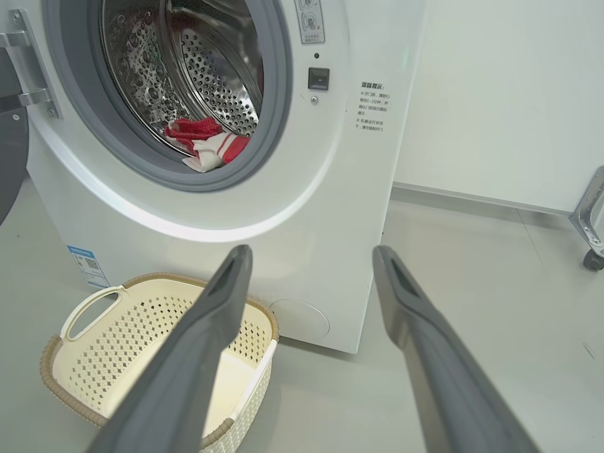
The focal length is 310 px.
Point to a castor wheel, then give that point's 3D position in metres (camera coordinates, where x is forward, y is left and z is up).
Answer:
(593,260), at (0.763, -0.740, -0.086)

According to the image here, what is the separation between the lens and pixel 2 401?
0.451 m

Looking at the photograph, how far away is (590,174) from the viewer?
78.9 centimetres

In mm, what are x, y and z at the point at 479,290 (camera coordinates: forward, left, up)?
(699, -402, -147)

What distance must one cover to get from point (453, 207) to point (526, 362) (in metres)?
0.551

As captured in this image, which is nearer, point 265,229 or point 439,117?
point 265,229

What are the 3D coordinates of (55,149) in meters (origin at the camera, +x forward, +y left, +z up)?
(0.436, 0.360, 0.112)

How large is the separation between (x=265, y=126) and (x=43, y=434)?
0.534 m

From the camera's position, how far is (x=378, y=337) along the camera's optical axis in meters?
0.581

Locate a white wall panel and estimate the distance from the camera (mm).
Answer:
[526,95], 729 mm

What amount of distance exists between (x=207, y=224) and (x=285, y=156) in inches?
6.80

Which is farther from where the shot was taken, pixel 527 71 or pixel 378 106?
pixel 527 71

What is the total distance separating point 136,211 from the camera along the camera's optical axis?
0.476 metres

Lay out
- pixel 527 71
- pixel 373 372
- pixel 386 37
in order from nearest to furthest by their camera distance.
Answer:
pixel 386 37 < pixel 373 372 < pixel 527 71

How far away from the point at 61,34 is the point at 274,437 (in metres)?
0.588

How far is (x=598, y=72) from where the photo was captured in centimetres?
65.6

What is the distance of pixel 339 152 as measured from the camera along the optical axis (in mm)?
323

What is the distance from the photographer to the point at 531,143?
2.592ft

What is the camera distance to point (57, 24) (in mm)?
341
